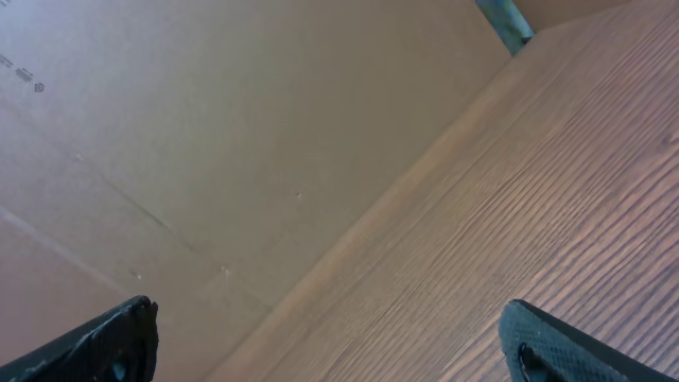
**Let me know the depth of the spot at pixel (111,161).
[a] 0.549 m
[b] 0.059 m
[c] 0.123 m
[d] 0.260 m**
[a]

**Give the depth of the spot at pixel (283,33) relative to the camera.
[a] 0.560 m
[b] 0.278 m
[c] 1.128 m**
[a]

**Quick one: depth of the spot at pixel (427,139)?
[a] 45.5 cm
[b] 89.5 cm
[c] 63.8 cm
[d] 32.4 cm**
[c]

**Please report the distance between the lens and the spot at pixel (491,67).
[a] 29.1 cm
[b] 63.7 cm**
[b]

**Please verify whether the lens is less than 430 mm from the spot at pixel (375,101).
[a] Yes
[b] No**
[b]

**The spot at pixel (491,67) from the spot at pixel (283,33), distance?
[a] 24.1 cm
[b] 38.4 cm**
[b]

